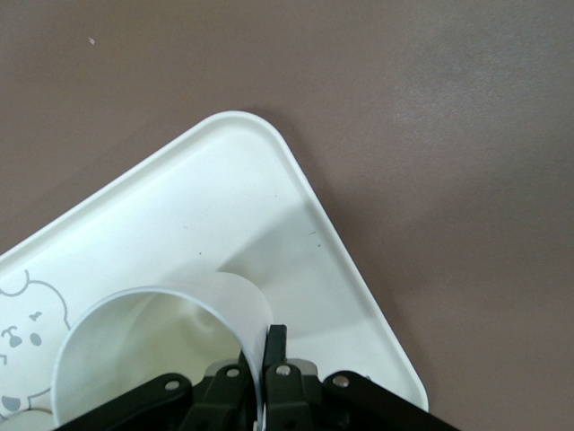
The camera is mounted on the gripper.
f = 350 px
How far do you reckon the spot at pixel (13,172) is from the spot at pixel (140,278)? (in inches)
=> A straight line from the spot at pixel (13,172) to the spot at pixel (140,278) would be 4.4 inches long.
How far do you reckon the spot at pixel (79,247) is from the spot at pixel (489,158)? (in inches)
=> A straight line from the spot at pixel (79,247) to the spot at pixel (489,158) would be 10.1 inches long.
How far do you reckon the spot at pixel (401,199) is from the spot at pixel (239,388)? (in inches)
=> A straight line from the spot at pixel (401,199) to the spot at pixel (239,388) would be 5.3 inches long.
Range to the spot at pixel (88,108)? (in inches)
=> From where the picture was taken, the spot at pixel (88,108) is about 8.5 inches away.
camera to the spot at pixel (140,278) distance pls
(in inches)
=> The scene depth at the spot at pixel (140,278) is 8.8 inches.
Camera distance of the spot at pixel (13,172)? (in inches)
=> The distance between the lens and the spot at pixel (13,172) is 9.0 inches.
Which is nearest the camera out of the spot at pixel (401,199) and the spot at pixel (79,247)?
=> For the spot at pixel (401,199) versus the spot at pixel (79,247), closer to the camera is the spot at pixel (401,199).
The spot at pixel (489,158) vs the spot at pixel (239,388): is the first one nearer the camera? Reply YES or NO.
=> NO
